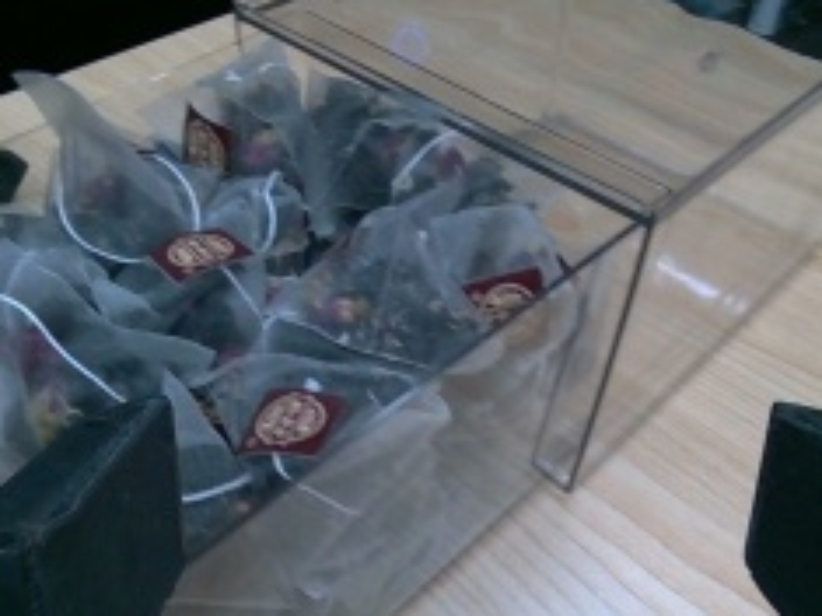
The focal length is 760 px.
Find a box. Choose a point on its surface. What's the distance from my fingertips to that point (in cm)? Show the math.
Where the fingertips would meet: at (461, 460), depth ≈ 11.2 cm
Box: at (662, 124), depth ≈ 36.3 cm
Forward = object depth - fingertip depth = 36.3 - 11.2 = 25.1 cm
Right of the fingertips ≈ 11.7 cm
Down from the fingertips ≈ -14.6 cm
Straight-line distance = √(forward² + right² + down²) = √(25.1² + 11.7² + (-14.6)²) = 31.3 cm
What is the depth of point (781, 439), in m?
0.09
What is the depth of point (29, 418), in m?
0.16
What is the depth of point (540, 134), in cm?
39.3
